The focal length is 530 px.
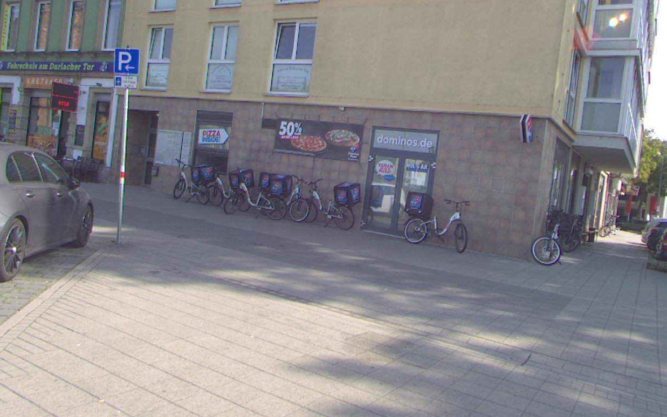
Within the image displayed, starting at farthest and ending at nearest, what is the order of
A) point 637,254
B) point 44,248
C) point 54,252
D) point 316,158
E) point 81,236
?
point 637,254 → point 316,158 → point 81,236 → point 54,252 → point 44,248

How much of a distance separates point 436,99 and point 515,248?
13.3 feet

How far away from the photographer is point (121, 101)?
783 inches

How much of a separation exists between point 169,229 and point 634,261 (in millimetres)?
13764

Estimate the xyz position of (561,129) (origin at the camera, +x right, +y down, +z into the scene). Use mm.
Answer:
(6026, -2015, 13891)

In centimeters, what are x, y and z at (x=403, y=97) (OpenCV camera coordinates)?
(184, -283, 1394)

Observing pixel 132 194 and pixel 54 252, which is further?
pixel 132 194

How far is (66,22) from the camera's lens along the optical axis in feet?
72.4

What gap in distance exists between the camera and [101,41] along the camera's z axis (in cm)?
2094

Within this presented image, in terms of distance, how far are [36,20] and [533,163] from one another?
21.9 m

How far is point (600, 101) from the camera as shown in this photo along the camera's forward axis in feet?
51.3

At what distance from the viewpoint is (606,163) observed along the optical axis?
20810 millimetres

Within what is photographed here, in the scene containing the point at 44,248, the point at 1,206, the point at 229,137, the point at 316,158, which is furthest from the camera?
the point at 229,137

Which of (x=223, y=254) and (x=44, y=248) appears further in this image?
(x=223, y=254)

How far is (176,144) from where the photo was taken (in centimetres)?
1834

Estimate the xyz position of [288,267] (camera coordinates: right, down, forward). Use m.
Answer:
(-0.73, 0.92, 8.68)

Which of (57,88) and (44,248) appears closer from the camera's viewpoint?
(44,248)

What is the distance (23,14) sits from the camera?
77.1 feet

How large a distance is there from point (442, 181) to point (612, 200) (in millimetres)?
26245

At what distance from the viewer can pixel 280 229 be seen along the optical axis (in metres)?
13.1

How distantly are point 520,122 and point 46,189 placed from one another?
10036 millimetres

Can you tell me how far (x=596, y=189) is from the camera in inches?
989

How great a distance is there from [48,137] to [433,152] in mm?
17508
